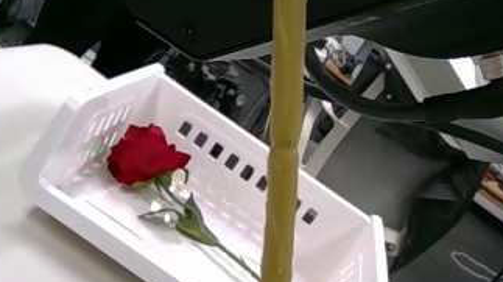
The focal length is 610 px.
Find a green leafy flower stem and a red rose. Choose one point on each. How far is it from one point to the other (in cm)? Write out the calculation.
Green leafy flower stem: pixel (182, 212), depth ≈ 72.9 cm
Red rose: pixel (139, 153), depth ≈ 70.1 cm
Difference across the image ≈ 8.6 cm
Depth difference = 72.9 - 70.1 = 2.8 cm
Total distance = √(difference across the image² + depth difference²) = √(8.6² + 2.8²) = 9.0 cm
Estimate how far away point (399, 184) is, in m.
2.09
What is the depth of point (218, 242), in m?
0.72
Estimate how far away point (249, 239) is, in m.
0.79
